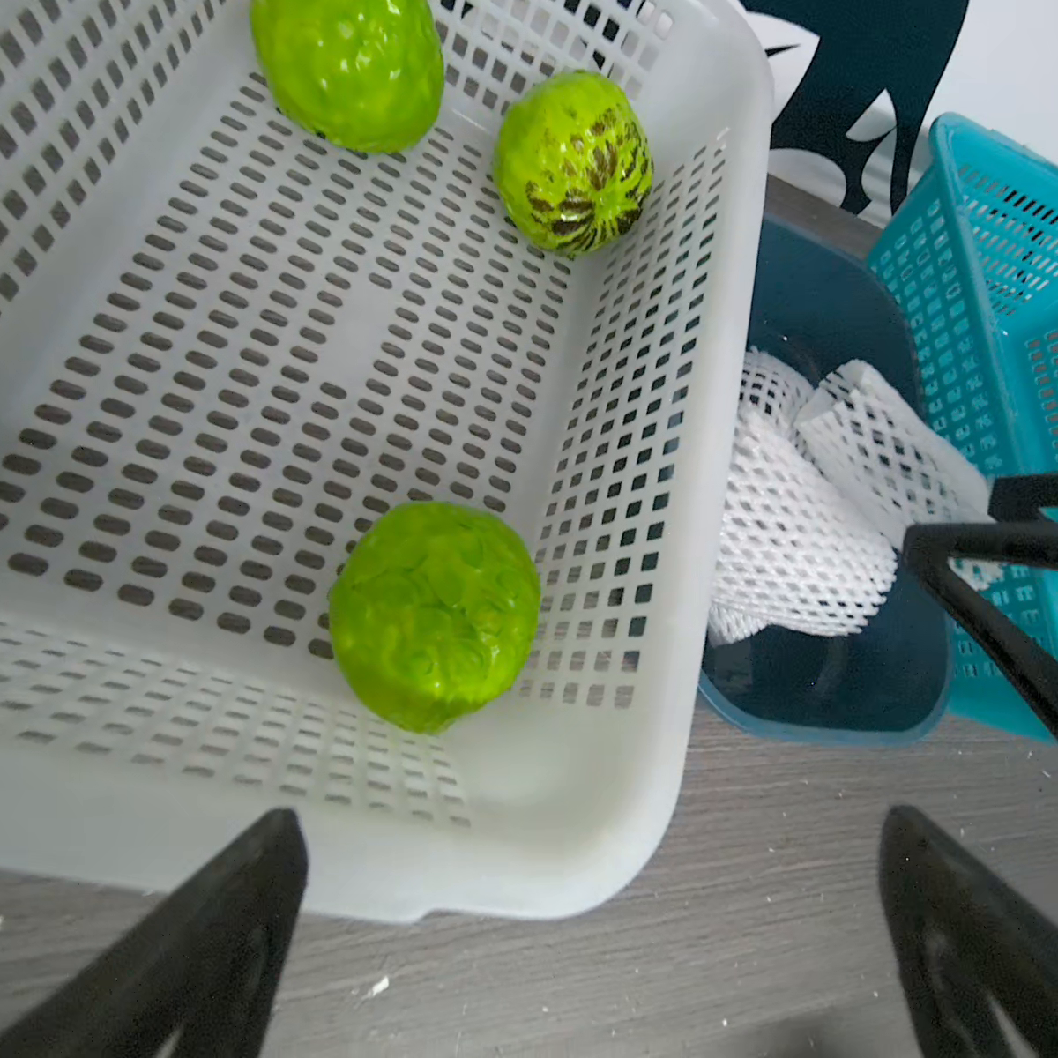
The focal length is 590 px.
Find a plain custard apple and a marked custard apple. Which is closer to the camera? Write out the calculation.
Plain custard apple: pixel (348, 68), depth ≈ 23.3 cm
Marked custard apple: pixel (576, 162), depth ≈ 25.9 cm
Compare the depths: 23.3 < 25.9
Closer to the camera: plain custard apple
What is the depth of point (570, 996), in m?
0.23
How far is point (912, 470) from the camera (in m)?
0.25
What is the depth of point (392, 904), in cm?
12.8
